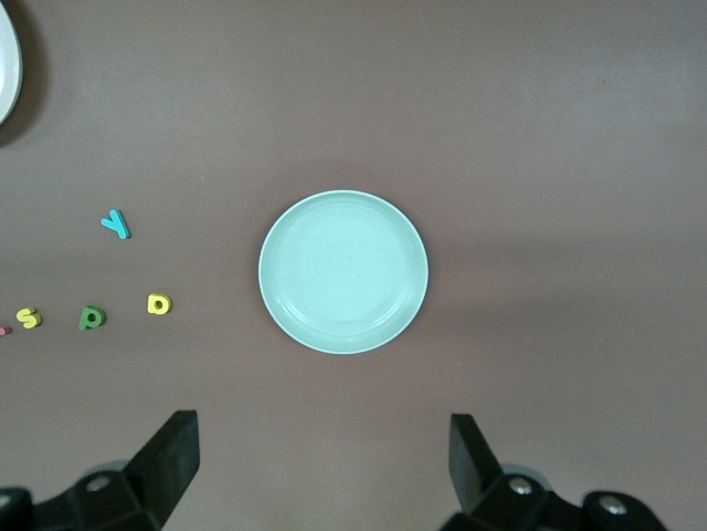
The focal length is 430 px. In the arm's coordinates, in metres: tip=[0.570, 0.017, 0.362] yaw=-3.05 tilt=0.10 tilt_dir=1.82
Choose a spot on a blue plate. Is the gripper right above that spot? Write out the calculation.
Blue plate: at (343, 271)
Spot straight below the gripper: (339, 254)
Offset right in the image ≈ 0.004 m
Offset up in the image ≈ -0.022 m
Image right, in the arm's axes = (cos(yaw), sin(yaw)) = (cos(-3.05), sin(-3.05)) = (-0.996, -0.091)
Image up, in the arm's axes = (-sin(yaw), cos(yaw)) = (0.091, -0.996)
Move = offset right × image right + offset up × image up = 0.004 × (-0.996, -0.091) + (-0.022) × (0.091, -0.996) = (-0.006, 0.022) m
Target = tip + move = (0.570, 0.017) + (-0.006, 0.022) = (0.564, 0.039) m
Distance to move = √((-0.006)² + 0.022²) = 0.023 m
Lined up (within 0.02 m)? 0.023 ≥ 0.02, so no
